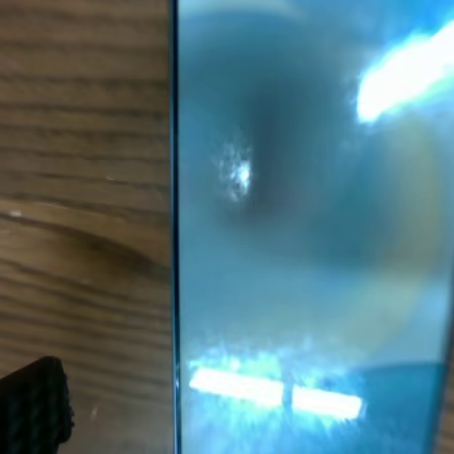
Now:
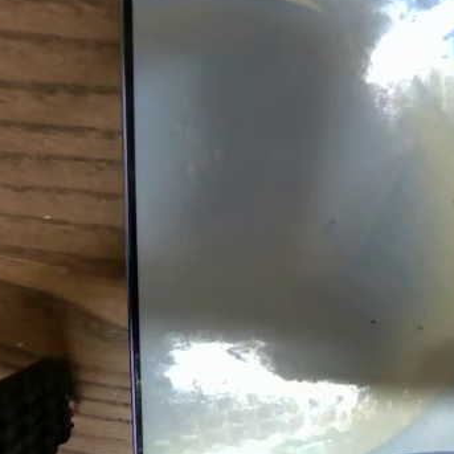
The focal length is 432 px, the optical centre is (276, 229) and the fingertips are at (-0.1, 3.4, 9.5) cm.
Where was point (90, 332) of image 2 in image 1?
[139, 270]
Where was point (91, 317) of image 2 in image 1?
[140, 258]
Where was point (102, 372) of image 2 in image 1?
[147, 305]
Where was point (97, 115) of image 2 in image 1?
[150, 102]
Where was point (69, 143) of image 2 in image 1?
[128, 123]
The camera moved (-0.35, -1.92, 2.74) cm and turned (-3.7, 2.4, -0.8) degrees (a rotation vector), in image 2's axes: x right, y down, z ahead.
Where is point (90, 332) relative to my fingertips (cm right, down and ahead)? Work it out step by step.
In image 1: (139, 270)
Lens distortion: small
Corrected for the turn = (139, 270) rotated by (3.7, -2.4, 0.8) degrees = (119, 240)
Disparity in y = 240 - 332 = -92 px
Pixels from centre = 240 - 229 = 11 px
Depth = (focal length * move down - pixels from centre * move ahead) / disparity = (432 * (-1.92) - 11 * 2.74) / (-92) = (-829.44 - 30.14) / (-92) = -859.58 / (-92) = 9.3 cm
Right of the camera = (x - centre x) * depth / focal length = (90 - 276) * 9.3 / 432 = -4.0 cm
Down from the camera = (y - centre y) * depth / focal length = (332 - 229) * 9.3 / 432 = 2.2 cm
From the fingertips = (right, down, depth) - fingertips = (-4.0, 2.2, 9.3) - (-0.1, 3.4, 9.5) = (-3.9, -1.2, -0.2) cm
Between the fingers? maybe
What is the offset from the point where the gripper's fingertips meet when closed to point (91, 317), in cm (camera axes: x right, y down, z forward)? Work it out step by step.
In image 1: (140, 258)
Lens distortion: small
Corrected for the turn = (140, 258) rotated by (3.7, -2.4, 0.8) degrees = (120, 228)
Disparity in y = 228 - 317 = -89 px
Pixels from centre = 228 - 229 = -1 px
Depth = (focal length * move down - pixels from centre * move ahead) / disparity = (432 * (-1.92) - (-1) * 2.74) / (-89) = (-829.44 - (-2.74)) / (-89) = -826.7 / (-89) = 9.3 cm
Right of the camera = (x - centre x) * depth / focal length = (91 - 276) * 9.3 / 432 = -4.0 cm
Down from the camera = (y - centre y) * depth / focal length = (317 - 229) * 9.3 / 432 = 1.9 cm
From the fingertips = (right, down, depth) - fingertips = (-4.0, 1.9, 9.3) - (-0.1, 3.4, 9.5) = (-3.9, -1.5, -0.2) cm
Between the fingers? maybe
